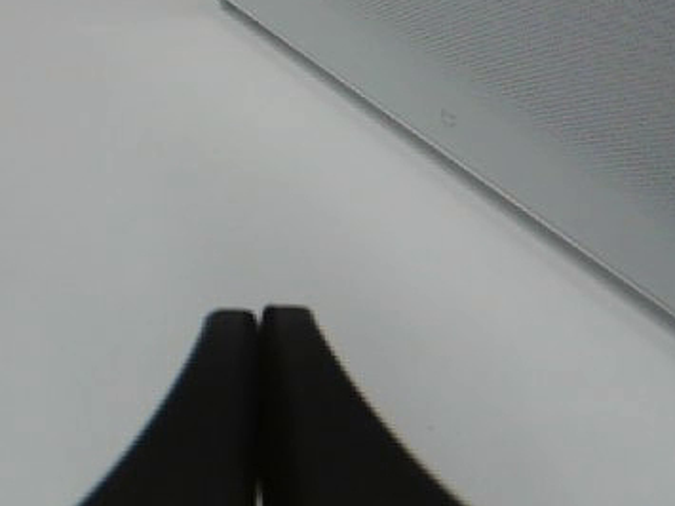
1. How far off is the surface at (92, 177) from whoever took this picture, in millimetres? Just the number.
465
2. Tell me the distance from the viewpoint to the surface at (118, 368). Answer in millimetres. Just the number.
404
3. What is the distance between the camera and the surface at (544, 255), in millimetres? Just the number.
434
